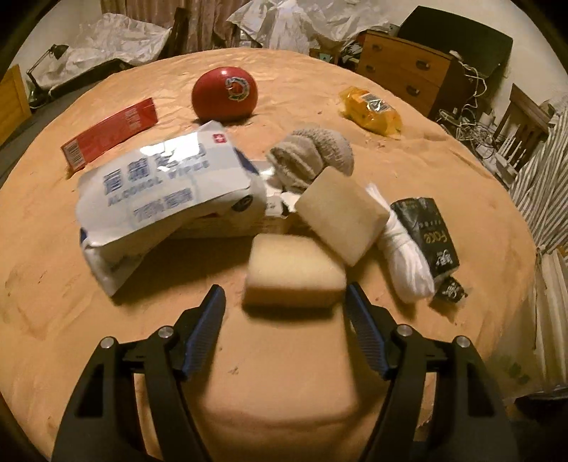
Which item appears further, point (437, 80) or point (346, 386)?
point (437, 80)

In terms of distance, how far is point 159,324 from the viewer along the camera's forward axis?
0.096 metres

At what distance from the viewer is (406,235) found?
0.395 ft

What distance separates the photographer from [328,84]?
0.415 m

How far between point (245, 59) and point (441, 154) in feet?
2.346

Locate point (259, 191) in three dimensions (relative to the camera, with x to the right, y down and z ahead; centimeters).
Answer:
(-1.4, -2.3, 11.6)

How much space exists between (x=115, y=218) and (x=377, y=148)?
254mm

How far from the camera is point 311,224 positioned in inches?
4.40

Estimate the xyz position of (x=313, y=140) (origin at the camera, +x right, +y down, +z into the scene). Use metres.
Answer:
(0.019, -0.063, 0.136)

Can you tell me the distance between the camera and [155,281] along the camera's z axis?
0.363ft

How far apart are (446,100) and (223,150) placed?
4.125 ft

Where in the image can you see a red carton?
[110,132]

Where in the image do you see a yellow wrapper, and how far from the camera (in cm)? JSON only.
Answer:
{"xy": [373, 110], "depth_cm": 22.9}

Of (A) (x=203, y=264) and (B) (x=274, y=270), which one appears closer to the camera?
(B) (x=274, y=270)

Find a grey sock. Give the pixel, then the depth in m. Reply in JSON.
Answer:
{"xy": [309, 156], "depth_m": 0.136}

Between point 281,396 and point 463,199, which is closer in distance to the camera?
point 281,396

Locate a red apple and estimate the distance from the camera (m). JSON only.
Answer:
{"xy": [225, 94], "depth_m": 0.182}

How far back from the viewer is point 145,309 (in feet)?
0.325

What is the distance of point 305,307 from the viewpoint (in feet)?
0.369

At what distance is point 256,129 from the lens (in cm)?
21.1

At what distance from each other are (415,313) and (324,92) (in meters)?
0.413

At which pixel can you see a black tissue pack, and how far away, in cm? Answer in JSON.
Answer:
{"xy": [428, 235], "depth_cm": 12.4}

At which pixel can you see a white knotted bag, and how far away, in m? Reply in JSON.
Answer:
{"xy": [405, 259], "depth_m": 0.114}
